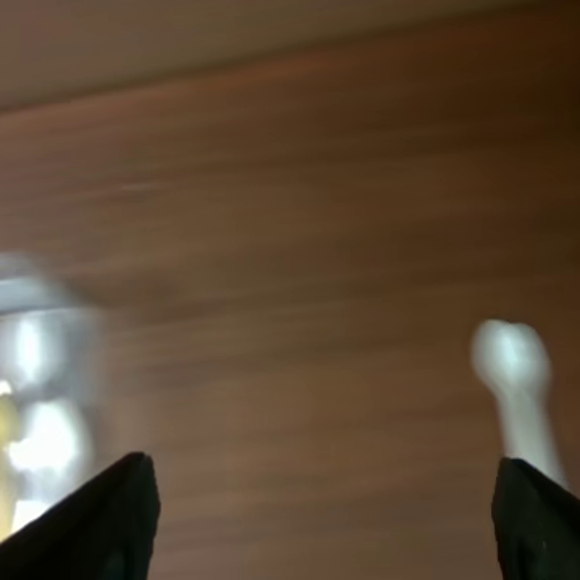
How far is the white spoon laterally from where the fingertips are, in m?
Right 0.140 m.

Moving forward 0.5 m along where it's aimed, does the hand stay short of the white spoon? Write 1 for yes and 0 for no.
0

